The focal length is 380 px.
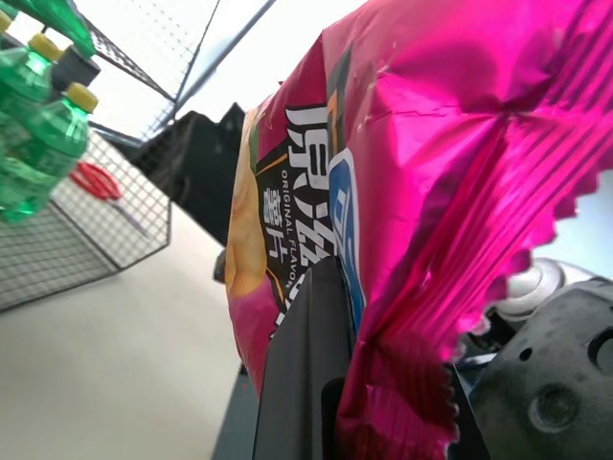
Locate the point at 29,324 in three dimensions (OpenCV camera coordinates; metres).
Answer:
(-0.236, 0.079, 0.316)

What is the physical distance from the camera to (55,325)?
33.6cm

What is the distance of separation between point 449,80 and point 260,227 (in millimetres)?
98

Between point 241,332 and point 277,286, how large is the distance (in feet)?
0.096

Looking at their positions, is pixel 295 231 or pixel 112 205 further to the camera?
pixel 112 205

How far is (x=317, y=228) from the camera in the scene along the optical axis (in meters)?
0.111

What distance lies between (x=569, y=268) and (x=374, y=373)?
1.171 feet

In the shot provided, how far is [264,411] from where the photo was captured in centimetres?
6.4

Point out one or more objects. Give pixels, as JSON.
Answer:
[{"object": "glossy magenta-pink chip bag", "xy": [413, 192]}]

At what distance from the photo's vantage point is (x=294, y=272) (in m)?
0.124

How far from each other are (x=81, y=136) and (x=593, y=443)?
0.468 meters

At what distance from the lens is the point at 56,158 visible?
0.377 meters

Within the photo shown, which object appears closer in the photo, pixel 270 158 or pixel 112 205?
pixel 270 158

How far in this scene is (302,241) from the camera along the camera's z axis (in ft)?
0.393

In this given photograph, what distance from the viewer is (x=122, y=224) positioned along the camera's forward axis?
1.871 feet

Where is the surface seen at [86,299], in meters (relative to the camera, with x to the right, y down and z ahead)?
(-0.231, 0.071, 0.392)

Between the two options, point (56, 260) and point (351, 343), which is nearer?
point (351, 343)

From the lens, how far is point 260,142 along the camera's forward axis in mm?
141
